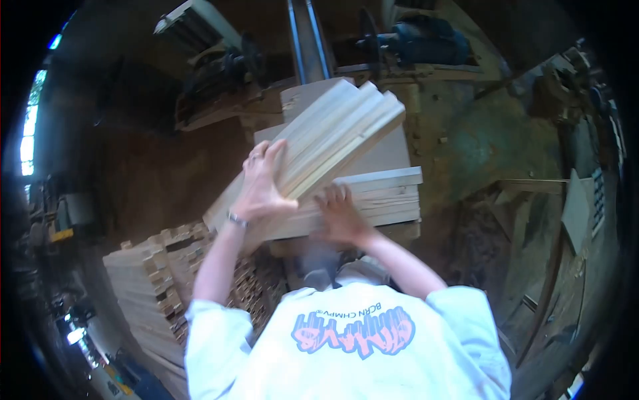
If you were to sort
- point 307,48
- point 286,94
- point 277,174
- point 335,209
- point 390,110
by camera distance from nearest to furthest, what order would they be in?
point 390,110 < point 277,174 < point 335,209 < point 286,94 < point 307,48

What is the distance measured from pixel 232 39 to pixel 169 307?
103.1 centimetres

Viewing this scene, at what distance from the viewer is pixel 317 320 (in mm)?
303

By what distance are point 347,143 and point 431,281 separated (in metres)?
0.31

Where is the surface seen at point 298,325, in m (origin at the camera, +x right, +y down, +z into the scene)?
(-0.033, 0.190, 0.296)

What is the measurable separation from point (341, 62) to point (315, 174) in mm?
840

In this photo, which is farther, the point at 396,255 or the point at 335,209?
the point at 335,209

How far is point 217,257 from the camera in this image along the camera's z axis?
13.26 inches

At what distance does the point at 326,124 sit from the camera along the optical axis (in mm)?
363

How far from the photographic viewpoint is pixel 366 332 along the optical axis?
0.27 m

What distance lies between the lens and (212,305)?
1.039 ft

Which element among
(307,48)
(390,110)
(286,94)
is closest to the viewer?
(390,110)

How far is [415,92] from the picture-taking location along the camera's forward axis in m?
1.01

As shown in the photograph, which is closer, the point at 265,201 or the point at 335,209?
the point at 265,201

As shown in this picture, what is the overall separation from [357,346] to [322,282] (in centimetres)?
31.0

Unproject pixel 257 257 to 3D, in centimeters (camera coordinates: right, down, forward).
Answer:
(-34.5, 26.3, 108.3)

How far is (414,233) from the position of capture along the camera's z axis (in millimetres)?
553

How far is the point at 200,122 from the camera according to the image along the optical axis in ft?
3.38

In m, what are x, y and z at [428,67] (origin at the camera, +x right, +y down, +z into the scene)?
(0.522, -0.675, 0.695)

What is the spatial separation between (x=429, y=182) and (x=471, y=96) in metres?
0.81

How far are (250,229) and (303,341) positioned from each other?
23.8cm

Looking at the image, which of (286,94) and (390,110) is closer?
(390,110)

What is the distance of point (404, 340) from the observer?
225 mm
